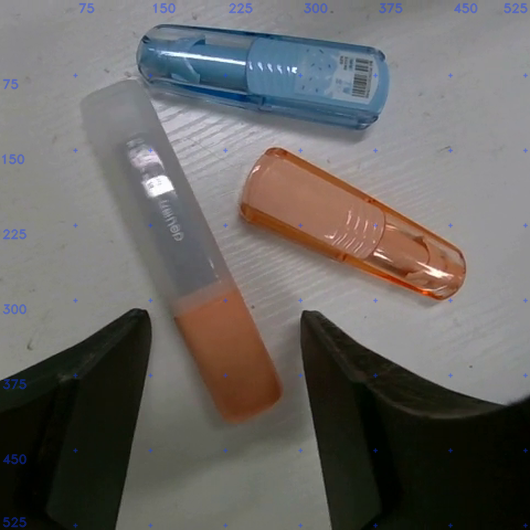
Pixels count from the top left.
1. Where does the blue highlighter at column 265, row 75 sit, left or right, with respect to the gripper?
right
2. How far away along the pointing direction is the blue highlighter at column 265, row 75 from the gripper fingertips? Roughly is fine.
6 cm
